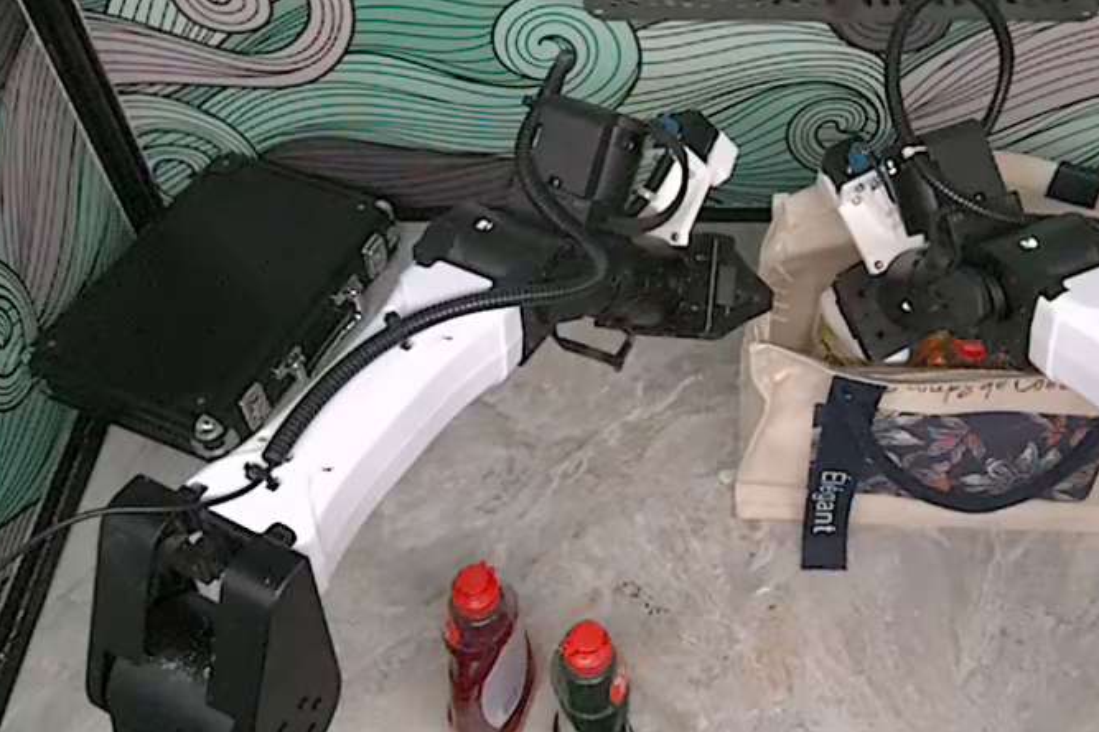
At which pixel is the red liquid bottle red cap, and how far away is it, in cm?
(491, 676), 79.5 cm
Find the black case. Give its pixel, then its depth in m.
(188, 286), 1.199 m
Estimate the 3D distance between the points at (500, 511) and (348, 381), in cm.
48.1
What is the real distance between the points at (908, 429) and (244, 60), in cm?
70.9
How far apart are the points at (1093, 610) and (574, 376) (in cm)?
48.7
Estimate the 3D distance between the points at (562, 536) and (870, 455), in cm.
27.7
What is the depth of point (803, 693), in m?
0.911
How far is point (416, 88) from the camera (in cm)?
117.2
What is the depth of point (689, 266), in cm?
75.8
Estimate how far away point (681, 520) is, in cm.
101.4
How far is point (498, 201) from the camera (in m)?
1.261
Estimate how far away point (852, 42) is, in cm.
113.6
